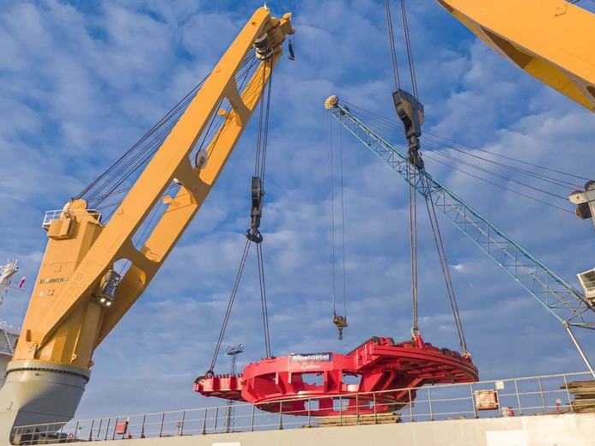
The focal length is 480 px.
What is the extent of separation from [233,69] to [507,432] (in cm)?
2167

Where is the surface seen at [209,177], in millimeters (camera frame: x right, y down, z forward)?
(-5174, -2721, 28680)

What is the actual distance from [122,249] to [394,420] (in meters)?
15.9

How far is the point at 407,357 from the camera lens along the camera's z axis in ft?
60.7

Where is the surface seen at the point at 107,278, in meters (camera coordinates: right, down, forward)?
(-10.62, 3.11, 27.35)

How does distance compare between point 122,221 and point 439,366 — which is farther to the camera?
point 122,221

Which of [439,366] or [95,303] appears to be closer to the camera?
[439,366]

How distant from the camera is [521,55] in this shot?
53.9 feet

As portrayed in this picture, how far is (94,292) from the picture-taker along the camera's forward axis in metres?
26.7

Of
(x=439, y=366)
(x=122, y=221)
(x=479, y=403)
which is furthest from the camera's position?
(x=122, y=221)

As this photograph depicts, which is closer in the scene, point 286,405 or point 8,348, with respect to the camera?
point 286,405

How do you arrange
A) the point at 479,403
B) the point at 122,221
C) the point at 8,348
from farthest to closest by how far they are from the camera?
the point at 8,348 → the point at 122,221 → the point at 479,403

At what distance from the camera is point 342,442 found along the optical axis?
49.5 ft

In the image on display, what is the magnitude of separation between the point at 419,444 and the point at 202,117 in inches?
740

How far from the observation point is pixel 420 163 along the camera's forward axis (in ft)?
92.5

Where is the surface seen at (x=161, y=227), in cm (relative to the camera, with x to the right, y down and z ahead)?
(-787, 27, 2823)

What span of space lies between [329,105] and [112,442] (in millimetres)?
42877

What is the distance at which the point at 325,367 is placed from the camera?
2081cm

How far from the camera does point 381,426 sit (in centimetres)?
1451

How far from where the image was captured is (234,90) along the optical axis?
27274mm

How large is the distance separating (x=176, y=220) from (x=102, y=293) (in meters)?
5.62

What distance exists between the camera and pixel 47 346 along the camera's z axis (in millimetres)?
25052

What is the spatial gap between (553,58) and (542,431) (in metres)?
10.3
